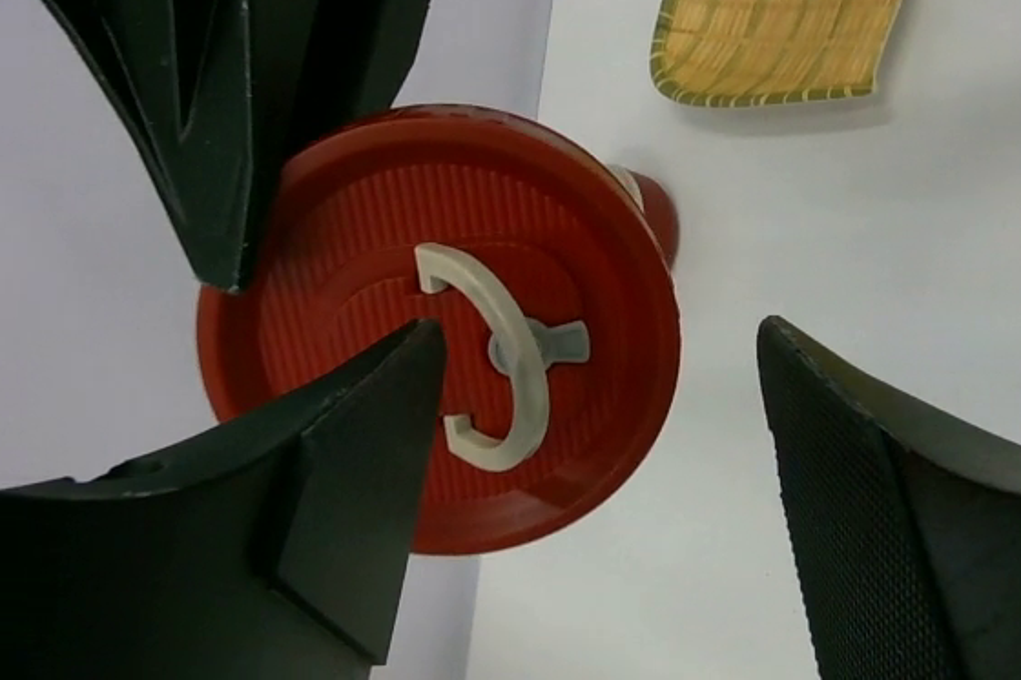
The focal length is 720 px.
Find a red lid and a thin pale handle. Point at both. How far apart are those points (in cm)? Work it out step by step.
Red lid: at (482, 183), depth ≈ 16.2 cm
Thin pale handle: at (442, 265), depth ≈ 16.2 cm
Offset across the image ≈ 2.1 cm
Depth offset = 16.2 − 16.2 = 0.0 cm
Distance = √(offset across the image² + depth offset²) = √(2.1² + 0.0²) = 2.1 cm
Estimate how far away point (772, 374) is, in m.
0.14
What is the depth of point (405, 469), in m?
0.12
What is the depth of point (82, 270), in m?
0.53
